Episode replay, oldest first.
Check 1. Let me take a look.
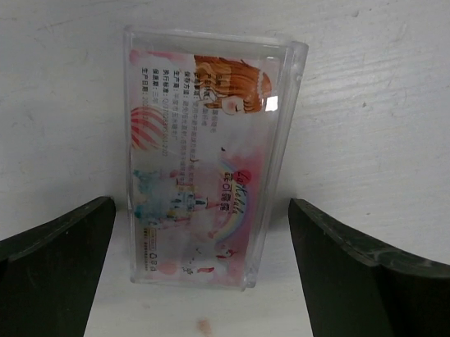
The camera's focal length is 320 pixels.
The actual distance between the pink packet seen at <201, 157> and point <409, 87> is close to 8.6 centimeters.
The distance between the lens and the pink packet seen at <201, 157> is 12.4 centimeters.
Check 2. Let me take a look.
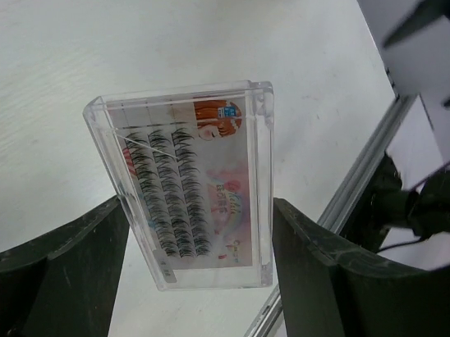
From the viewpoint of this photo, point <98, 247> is 10.5 centimeters away.
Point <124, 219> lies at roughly 13.6 centimeters from the camera.
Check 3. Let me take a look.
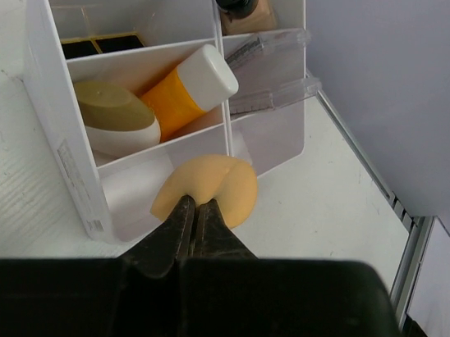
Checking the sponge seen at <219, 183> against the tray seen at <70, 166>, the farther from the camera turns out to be the tray.
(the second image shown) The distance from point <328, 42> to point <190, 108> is 44.8 centimeters.
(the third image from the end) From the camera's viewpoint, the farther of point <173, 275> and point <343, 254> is point <173, 275>.
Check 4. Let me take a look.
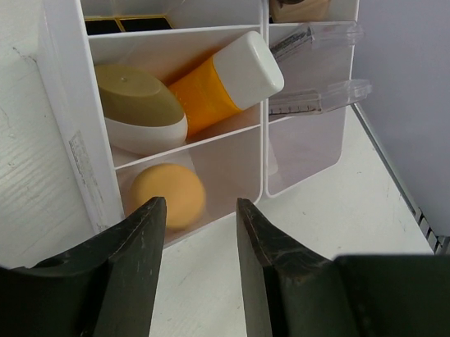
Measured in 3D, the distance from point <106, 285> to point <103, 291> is 0.2 centimeters.
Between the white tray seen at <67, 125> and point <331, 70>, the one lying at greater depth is point <331, 70>.
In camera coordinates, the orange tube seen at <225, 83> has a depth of 17.7 centimeters.
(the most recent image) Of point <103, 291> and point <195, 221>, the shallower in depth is point <103, 291>.
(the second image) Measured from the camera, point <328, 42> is 49.0 centimeters away.
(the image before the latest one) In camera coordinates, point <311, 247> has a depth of 38.3 centimeters.
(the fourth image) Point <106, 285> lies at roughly 7.0 centimeters from the camera.
